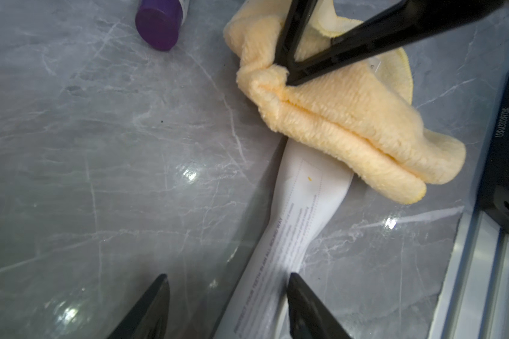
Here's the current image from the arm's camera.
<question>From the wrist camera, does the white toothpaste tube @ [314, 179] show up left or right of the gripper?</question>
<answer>right</answer>
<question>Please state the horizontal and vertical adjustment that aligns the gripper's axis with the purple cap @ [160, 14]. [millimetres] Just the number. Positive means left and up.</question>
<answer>(+42, +112)</answer>
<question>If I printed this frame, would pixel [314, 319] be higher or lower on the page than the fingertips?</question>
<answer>lower</answer>
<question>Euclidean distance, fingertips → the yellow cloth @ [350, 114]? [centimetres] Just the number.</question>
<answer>10.0</answer>
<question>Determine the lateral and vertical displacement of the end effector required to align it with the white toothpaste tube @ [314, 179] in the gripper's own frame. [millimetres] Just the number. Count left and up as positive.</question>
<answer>(-53, +26)</answer>
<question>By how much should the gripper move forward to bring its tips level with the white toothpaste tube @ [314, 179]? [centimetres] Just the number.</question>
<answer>5.0</answer>
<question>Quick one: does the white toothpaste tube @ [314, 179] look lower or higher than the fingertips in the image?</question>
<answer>higher</answer>
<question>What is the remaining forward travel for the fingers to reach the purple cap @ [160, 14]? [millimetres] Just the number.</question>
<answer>85</answer>
